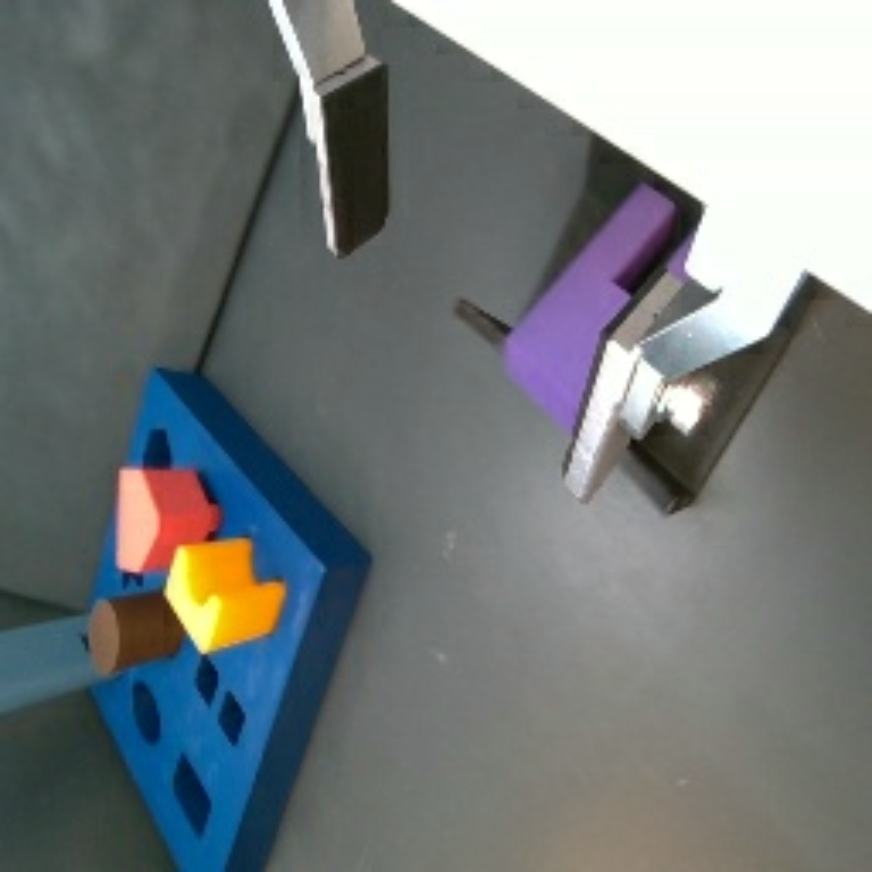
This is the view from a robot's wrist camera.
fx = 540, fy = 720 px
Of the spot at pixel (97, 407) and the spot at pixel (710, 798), the spot at pixel (710, 798) is lower.
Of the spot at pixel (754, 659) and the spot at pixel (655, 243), the spot at pixel (655, 243) is higher.
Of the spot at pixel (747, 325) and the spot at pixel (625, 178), the spot at pixel (747, 325) is higher.
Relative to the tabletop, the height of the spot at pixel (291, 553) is 0.050 m.
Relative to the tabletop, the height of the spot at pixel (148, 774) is 0.051 m.
